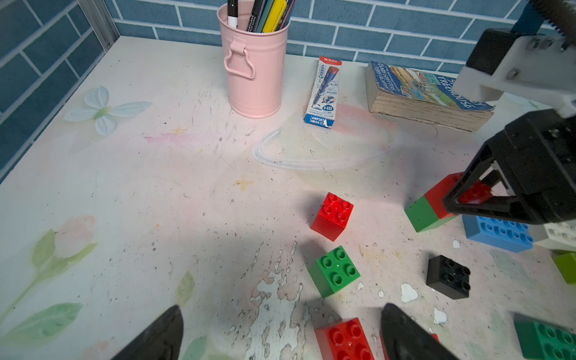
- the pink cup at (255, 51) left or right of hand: left
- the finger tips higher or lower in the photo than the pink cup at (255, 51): lower
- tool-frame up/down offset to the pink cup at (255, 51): up: 12.2 cm
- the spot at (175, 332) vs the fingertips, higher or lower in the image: lower
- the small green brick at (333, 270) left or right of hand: right
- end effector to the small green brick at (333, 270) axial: 7.8 cm
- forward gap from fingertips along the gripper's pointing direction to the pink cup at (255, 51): 24.9 cm
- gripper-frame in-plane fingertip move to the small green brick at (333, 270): right: 4.9 cm / down: 6.1 cm
